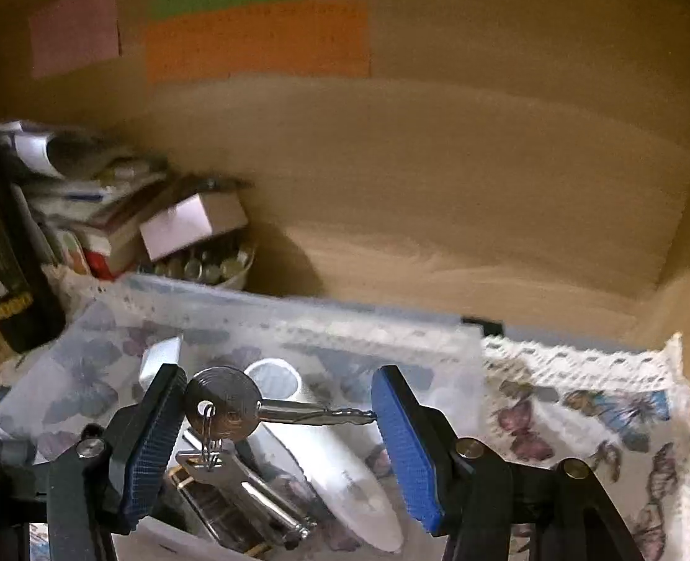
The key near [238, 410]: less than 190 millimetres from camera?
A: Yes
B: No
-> A
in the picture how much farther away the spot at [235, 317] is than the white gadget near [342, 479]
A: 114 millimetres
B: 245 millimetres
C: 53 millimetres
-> A
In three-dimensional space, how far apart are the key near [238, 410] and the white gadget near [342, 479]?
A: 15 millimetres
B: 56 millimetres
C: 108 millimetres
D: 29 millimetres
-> C
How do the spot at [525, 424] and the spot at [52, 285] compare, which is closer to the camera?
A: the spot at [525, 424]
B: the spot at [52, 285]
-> A
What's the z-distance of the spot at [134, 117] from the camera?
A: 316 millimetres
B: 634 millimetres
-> A
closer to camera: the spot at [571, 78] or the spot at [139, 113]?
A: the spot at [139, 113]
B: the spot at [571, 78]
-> B
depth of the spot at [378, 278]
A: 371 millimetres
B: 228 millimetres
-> A
